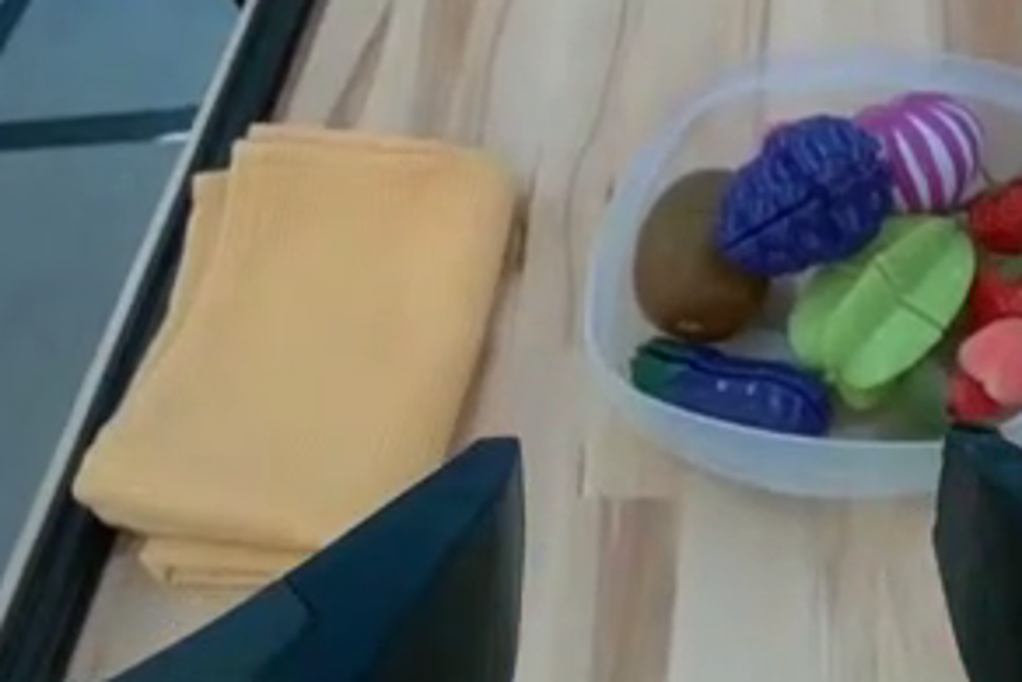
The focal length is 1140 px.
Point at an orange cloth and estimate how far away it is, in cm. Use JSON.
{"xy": [281, 424], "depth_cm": 41.7}
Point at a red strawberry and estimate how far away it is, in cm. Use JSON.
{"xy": [1013, 208], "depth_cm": 39.3}
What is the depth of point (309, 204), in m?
0.47
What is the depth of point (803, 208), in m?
0.36
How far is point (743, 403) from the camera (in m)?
0.37
